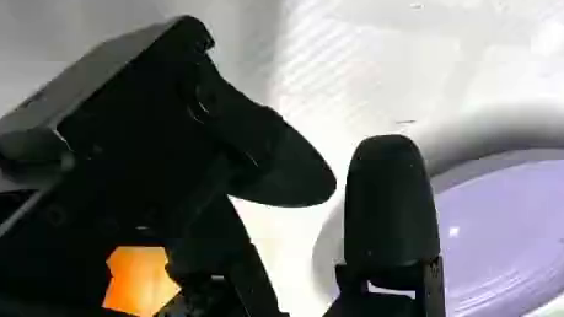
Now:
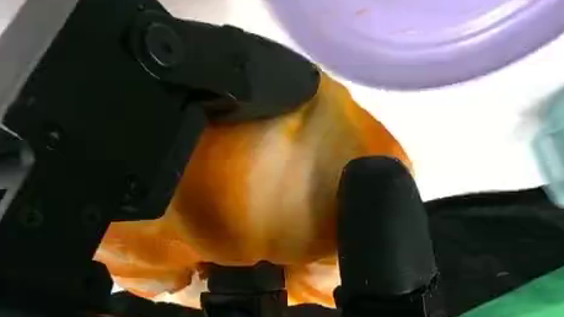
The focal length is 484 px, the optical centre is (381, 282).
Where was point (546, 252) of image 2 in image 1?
out of view
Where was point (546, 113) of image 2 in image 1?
out of view
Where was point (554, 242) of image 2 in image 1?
out of view
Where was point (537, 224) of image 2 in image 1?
out of view
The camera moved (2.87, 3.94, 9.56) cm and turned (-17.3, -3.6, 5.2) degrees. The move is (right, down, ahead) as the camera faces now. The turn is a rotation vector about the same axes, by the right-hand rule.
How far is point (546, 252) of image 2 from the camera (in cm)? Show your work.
Same point in image 1: out of view, so can't triangulate
Depth by eye ~ 89.6 cm
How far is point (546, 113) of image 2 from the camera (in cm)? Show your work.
Same point in image 1: out of view, so can't triangulate
Depth by eye ~ 39.7 cm
